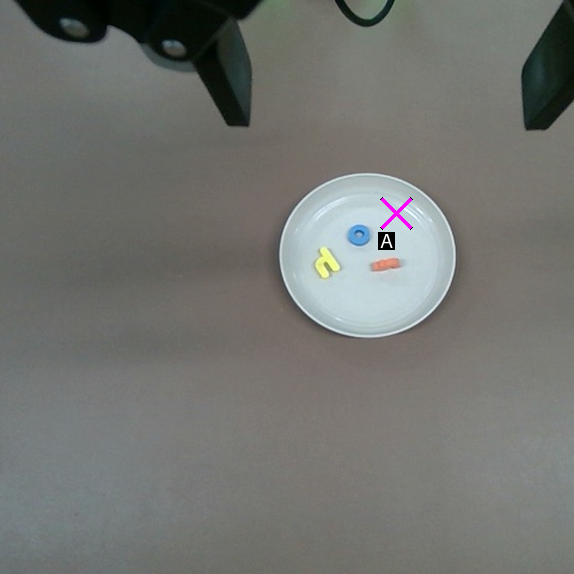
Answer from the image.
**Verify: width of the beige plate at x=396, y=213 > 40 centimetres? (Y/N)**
N

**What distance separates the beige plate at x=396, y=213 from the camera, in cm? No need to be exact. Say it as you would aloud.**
fifty-six centimetres

